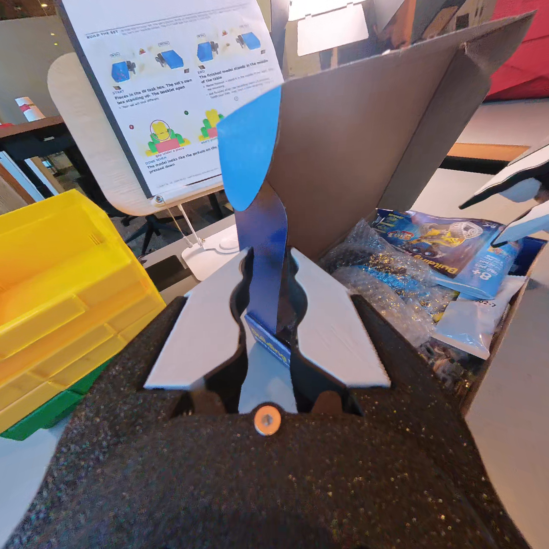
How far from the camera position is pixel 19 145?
1170 millimetres

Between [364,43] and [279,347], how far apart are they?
0.79m

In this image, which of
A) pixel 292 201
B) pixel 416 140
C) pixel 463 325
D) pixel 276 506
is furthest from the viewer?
pixel 416 140

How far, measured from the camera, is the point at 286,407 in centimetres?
25.8

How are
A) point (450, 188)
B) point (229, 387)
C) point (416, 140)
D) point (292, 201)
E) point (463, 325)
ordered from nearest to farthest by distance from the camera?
point (229, 387) < point (292, 201) < point (463, 325) < point (416, 140) < point (450, 188)

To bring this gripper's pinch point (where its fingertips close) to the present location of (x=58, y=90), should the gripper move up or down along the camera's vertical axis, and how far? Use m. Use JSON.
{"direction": "up", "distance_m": 0.250}

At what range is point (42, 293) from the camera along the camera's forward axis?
1.246 feet

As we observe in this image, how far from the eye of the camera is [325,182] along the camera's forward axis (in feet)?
0.68

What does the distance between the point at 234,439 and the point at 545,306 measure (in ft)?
1.36

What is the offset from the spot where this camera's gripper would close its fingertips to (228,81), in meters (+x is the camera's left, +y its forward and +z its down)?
(0.076, 0.228, -0.305)

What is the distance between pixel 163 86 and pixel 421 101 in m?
0.36

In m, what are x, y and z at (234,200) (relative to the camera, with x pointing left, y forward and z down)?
(0.022, 0.128, -0.041)

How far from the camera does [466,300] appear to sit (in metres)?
0.26

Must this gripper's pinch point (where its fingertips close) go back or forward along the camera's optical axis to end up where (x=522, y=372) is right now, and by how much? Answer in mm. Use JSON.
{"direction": "forward", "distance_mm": 85}

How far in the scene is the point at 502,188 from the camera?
11.81 inches

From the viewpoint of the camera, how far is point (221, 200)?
2.61 m

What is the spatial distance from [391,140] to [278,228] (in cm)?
21.6

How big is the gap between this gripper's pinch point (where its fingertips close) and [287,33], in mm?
744

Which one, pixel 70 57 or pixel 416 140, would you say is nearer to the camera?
pixel 416 140

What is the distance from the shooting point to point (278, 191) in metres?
0.17

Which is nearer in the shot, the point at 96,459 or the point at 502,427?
the point at 96,459

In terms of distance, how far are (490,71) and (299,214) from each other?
26.0 cm

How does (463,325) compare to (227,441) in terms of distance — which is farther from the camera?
(463,325)

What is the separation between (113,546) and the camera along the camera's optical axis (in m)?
0.04

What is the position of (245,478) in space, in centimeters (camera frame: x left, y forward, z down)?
(0.6, 4.3, 3.9)

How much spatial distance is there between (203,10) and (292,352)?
0.54 meters

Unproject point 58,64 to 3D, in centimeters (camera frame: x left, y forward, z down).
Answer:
(30.8, 32.8, -29.9)
